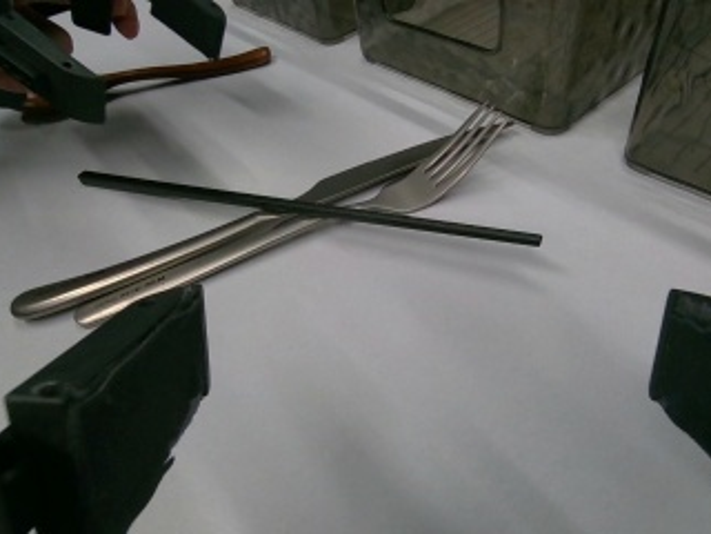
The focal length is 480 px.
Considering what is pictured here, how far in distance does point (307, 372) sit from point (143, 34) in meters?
0.363

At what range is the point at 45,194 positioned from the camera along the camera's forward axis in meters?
0.271

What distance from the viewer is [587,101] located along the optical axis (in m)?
0.221

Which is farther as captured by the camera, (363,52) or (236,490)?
(363,52)

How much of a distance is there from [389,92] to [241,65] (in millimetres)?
116

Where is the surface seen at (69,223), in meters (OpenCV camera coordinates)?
(-0.143, -0.022, 0.249)

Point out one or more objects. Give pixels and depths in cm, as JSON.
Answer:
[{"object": "chopstick", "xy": [312, 205], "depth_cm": 20.7}]

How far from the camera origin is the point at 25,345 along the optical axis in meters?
0.199

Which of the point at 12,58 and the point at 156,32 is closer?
the point at 12,58

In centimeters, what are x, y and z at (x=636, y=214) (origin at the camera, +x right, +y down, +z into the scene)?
(10.8, -2.0, 18.0)

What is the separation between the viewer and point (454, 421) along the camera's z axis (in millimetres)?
144

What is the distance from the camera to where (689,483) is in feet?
0.392

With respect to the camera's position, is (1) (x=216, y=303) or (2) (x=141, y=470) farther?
(1) (x=216, y=303)

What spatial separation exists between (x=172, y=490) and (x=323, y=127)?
0.610ft

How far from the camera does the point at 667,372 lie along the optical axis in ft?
0.263

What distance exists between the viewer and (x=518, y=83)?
220 millimetres

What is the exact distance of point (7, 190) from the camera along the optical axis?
0.281 meters

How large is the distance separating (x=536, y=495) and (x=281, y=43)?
326mm
